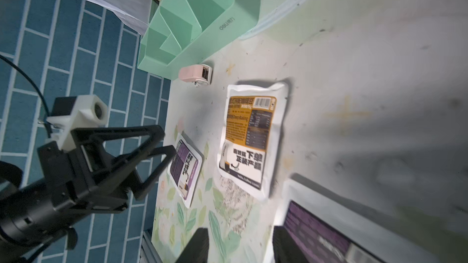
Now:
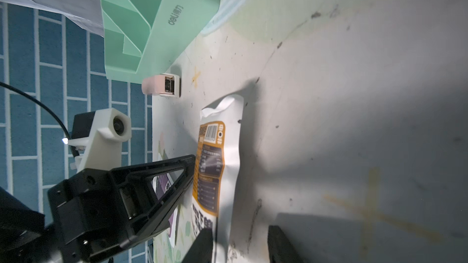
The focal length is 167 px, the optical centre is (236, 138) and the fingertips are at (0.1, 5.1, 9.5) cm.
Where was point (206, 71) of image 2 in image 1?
[242, 63]
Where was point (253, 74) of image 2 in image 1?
[281, 62]
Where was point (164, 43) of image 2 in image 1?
[206, 43]
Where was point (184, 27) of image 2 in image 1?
[228, 32]
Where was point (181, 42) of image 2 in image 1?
[219, 44]
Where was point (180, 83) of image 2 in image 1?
[212, 74]
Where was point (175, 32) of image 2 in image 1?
[220, 36]
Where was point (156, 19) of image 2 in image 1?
[211, 25]
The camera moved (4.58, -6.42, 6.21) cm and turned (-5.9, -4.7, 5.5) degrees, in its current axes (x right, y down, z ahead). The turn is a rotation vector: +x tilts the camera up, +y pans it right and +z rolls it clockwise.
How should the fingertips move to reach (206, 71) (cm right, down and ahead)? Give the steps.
Same point in image 1: (242, 63)
Lens distortion: small
Corrected for the turn = (242, 63) rotated by (5.9, 4.7, -5.5) degrees = (248, 40)
Shift in x = 248 − 206 = 42 px
Pixels from centre = 248 − 236 = 12 px
Depth = (focal length × move right − pixels from centre × move ahead) / shift = (167 × 4.58 − 12 × 6.21) / 42 = (764.86 − 74.52) / 42 = 690.34 / 42 = 16.4 cm
Right of the camera ≈ -2.9 cm
Down from the camera ≈ -6.1 cm
Offset = (right, down, depth) − fingertips = (-2.9, -6.1, 16.4) − (0.1, 5.1, 9.5) = (-3.0, -11.2, 6.9) cm
Between the fingers? no
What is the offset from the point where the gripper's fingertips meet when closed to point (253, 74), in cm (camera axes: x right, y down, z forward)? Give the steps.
Same point in image 1: (281, 62)
Lens distortion: small, but non-square pixels can throw off triangulation
Estimated depth ≈ 10.9 cm
Right of the camera ≈ 1.2 cm
Down from the camera ≈ -3.9 cm
Offset = (right, down, depth) − fingertips = (1.2, -3.9, 10.9) − (0.1, 5.1, 9.5) = (1.1, -9.0, 1.4) cm
Between the fingers? no
